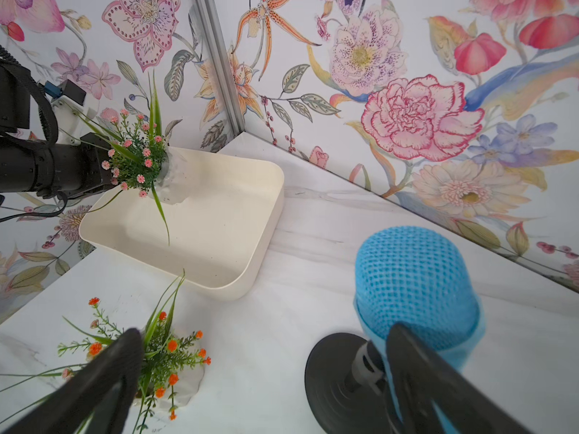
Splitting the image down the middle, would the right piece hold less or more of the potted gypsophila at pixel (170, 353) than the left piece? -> Less
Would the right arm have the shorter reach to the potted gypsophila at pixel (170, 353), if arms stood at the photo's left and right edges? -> No
